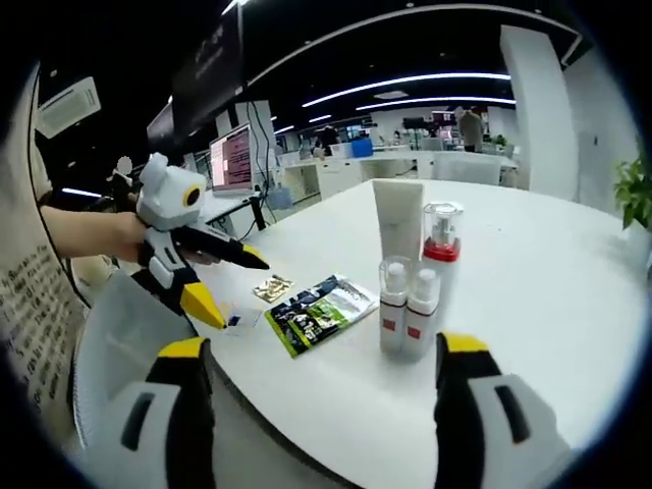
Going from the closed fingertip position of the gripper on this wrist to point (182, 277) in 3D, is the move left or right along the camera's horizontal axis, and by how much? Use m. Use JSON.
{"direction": "left", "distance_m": 0.139}

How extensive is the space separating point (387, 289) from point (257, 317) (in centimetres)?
23.2

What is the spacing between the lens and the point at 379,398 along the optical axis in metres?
0.173

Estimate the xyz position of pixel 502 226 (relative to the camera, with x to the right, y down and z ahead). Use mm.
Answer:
(489, -45, 429)

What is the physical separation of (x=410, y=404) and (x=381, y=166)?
3.277m

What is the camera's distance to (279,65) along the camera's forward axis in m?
2.691

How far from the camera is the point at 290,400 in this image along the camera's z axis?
18.8cm

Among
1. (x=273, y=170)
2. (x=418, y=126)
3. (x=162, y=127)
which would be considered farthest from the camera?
(x=418, y=126)

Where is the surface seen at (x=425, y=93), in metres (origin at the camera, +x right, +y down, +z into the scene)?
(2.591, -3.816, 3.983)

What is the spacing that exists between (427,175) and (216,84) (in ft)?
7.147

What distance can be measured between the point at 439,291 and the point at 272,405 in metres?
0.214

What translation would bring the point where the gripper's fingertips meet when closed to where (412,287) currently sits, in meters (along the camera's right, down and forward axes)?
(0.070, -0.014, 0.053)

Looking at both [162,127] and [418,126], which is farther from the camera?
[418,126]

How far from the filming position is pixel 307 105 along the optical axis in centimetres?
475.4

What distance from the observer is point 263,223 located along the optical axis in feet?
2.789

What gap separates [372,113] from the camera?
4.961 m

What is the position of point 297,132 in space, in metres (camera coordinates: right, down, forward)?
(-0.678, -2.928, 5.121)

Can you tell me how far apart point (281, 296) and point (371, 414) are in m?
0.255

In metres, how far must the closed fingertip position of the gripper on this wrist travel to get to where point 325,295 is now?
0.220

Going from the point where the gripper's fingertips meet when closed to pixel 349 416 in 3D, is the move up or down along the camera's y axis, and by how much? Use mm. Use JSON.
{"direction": "down", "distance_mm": 120}

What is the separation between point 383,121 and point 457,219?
599.5cm

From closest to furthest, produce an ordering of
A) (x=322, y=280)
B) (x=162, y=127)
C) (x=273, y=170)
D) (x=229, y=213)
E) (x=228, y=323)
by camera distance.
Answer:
(x=228, y=323), (x=322, y=280), (x=229, y=213), (x=162, y=127), (x=273, y=170)

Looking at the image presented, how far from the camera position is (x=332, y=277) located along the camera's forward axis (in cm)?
39.1

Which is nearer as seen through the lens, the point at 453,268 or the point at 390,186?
the point at 453,268

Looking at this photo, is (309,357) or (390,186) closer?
(390,186)

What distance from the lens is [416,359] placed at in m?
0.205

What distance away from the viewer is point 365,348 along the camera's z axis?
24.0 centimetres
